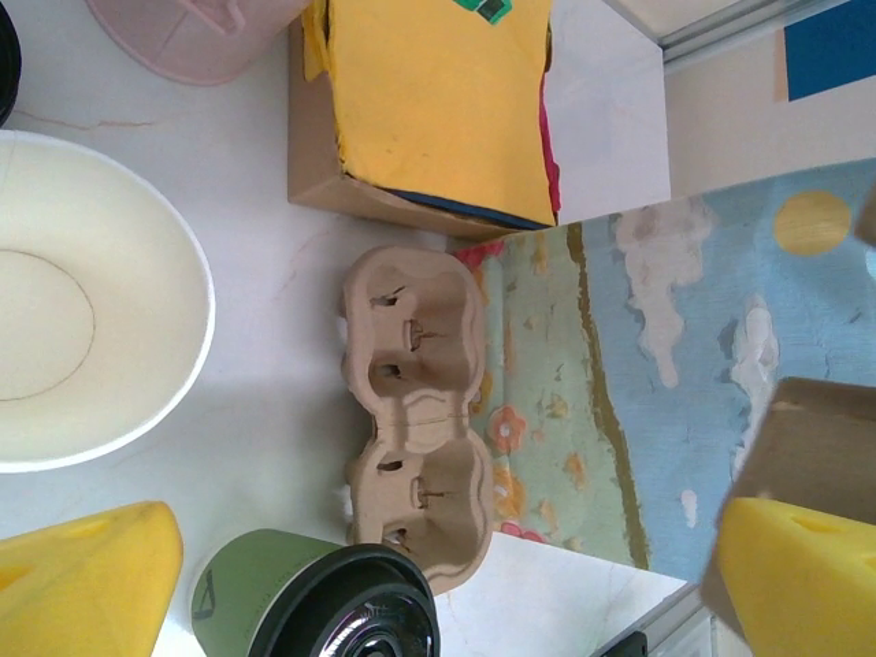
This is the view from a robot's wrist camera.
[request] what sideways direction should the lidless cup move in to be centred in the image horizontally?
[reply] right
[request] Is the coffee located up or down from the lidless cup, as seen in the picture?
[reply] down
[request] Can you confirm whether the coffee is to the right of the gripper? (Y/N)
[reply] N
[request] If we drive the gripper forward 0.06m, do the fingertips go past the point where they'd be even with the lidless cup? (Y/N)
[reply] N
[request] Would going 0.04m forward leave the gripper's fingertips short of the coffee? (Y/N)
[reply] Y
